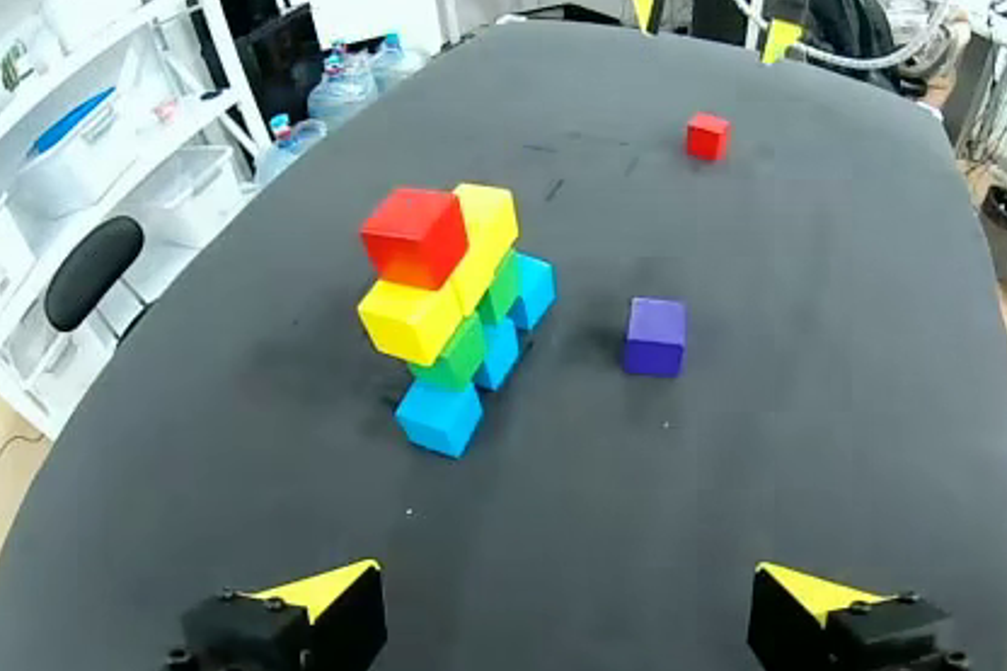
Query: Seen from the reverse side of a transparent slide of this photo, which side of the purple cube located at 657,323 is the yellow cube located at 410,323 on: right or left?
(A) left (B) right
Result: (B) right
Query: Mirror this picture across its vertical midline: is the purple cube located at 657,323 now left or right of centre?
(A) left (B) right
Result: (A) left
Query: If a loop walks image rows from top to bottom, which of the green cube located at 453,371 or the red cube located at 415,233 does it hit last?
(A) the green cube (B) the red cube
Result: (A) the green cube
